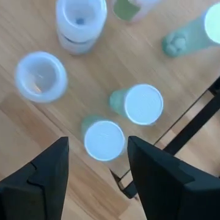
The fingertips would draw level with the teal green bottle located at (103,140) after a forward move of 2 centimeters.
